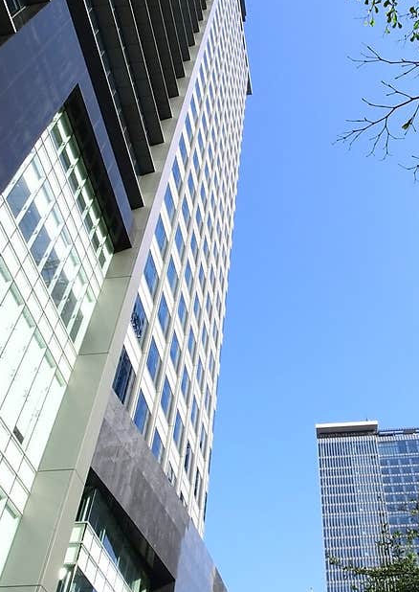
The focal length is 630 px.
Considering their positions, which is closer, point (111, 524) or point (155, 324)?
point (111, 524)

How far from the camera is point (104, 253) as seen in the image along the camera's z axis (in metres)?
23.9

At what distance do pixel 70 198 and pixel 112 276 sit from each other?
3720mm

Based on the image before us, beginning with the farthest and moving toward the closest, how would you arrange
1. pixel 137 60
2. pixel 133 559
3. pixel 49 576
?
pixel 137 60, pixel 133 559, pixel 49 576

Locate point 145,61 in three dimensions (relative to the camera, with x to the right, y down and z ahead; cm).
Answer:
(-281, -1061, 2861)

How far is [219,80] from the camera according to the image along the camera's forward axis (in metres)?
51.3

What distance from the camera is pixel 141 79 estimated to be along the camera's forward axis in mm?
27998

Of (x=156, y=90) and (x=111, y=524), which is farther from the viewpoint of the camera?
(x=156, y=90)

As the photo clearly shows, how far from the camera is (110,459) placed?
20.1m

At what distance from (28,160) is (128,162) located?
7.13 metres

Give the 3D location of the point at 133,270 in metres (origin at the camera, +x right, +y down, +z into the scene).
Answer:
(-2.76, -0.96, 23.75)

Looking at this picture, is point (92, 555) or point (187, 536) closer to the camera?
point (92, 555)

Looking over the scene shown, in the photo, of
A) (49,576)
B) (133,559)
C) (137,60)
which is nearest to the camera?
(49,576)

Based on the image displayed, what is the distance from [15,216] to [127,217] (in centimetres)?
766

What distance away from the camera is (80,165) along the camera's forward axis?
22.3m

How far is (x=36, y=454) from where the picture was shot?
693 inches

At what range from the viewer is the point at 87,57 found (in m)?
22.1

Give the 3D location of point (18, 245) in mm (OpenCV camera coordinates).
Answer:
(-4967, -1339, 17111)

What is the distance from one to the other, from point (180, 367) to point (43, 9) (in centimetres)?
1859

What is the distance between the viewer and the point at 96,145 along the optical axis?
22.2 metres

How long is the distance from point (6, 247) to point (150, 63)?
661 inches

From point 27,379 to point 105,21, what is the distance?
1456cm

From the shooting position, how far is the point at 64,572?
17.7 m
